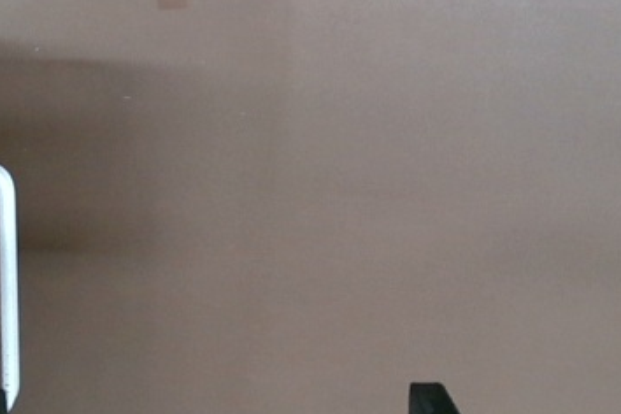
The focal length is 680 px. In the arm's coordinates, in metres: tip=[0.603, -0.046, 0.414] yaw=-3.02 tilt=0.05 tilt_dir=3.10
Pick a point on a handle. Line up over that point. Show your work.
Handle: at (9, 276)
Where the gripper would land: (213, 124)
Error right in the image ≈ -0.129 m
Error up in the image ≈ -0.073 m
Image right, in the arm's axes = (cos(yaw), sin(yaw)) = (cos(-3.02), sin(-3.02)) = (-0.993, -0.121)
Image up, in the arm's axes = (-sin(yaw), cos(yaw)) = (0.121, -0.993)
Move = error right × image right + error up × image up = -0.129 × (-0.993, -0.121) + (-0.073) × (0.121, -0.993) = (0.119, 0.088) m
Goal = tip + move = (0.603, -0.046) + (0.119, 0.088) = (0.722, 0.042) m
Length of the move = √(0.119² + 0.088²) = 0.148 m
Lined up to begin with (within 0.02 m)? 0.148 ≥ 0.02, so no
